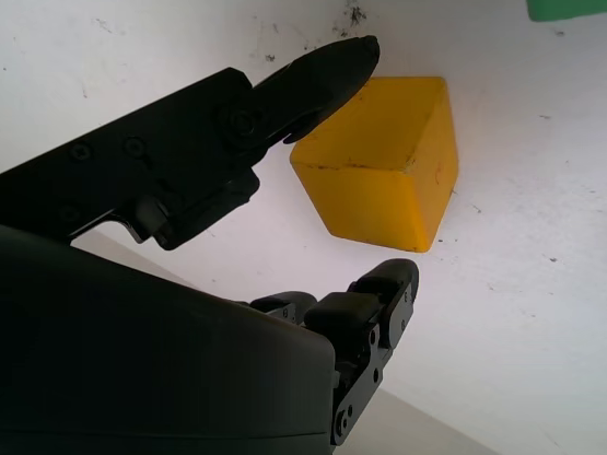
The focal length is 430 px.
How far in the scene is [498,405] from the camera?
474mm

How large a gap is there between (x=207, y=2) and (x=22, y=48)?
0.182 m

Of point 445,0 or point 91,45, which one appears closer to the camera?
point 445,0

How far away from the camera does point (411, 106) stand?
0.156m

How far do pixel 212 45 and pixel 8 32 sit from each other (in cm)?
17.2

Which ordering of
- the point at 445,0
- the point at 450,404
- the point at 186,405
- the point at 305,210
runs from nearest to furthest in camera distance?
the point at 186,405, the point at 445,0, the point at 305,210, the point at 450,404

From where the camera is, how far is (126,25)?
0.215m

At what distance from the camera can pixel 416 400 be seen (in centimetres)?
62.7

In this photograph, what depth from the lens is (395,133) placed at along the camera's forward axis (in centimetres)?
15.1

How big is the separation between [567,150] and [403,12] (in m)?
0.084

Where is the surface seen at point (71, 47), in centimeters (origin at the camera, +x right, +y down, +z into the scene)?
(-13.9, -10.8, 25.5)

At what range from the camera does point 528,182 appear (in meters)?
0.188

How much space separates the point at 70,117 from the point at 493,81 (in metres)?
0.317

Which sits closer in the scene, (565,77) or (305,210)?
(565,77)

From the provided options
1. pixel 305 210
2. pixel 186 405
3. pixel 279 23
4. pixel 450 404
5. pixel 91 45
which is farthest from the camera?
pixel 450 404

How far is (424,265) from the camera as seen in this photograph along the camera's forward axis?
0.927ft

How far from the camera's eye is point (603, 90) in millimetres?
143

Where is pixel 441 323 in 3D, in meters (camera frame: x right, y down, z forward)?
(0.113, 0.079, 0.352)

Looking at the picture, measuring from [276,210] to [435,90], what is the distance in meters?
0.178

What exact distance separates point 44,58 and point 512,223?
30.4 centimetres

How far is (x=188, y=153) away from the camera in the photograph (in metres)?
0.084

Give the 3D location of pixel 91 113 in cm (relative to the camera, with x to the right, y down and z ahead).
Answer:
(-15.8, -8.5, 31.8)
